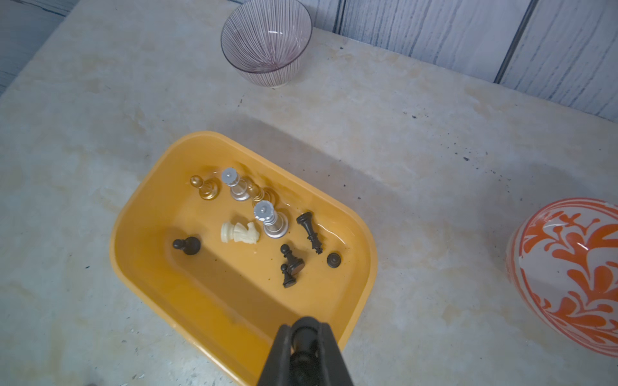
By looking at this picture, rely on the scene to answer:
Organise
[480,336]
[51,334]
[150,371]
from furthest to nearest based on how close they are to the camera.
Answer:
[51,334] > [150,371] > [480,336]

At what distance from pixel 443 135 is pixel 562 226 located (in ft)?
0.463

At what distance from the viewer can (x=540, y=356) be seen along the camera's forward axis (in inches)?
8.28

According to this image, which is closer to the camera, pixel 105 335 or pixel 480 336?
pixel 480 336

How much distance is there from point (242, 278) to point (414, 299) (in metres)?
0.193

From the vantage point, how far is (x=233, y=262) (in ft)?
0.855

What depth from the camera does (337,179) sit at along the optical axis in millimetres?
276

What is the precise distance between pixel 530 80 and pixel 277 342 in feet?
1.318

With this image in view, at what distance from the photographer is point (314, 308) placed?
239mm

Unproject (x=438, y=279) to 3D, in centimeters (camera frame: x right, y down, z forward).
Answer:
(14.5, 7.9, 23.6)

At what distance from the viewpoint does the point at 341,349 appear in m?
0.172

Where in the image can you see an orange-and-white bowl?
(568, 273)

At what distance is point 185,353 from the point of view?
0.244m

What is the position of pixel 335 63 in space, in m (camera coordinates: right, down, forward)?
(0.045, -0.191, 0.320)

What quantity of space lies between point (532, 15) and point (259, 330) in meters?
0.435

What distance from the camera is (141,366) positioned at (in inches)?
9.66

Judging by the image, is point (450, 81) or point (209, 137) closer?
point (209, 137)

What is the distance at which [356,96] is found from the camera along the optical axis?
302mm
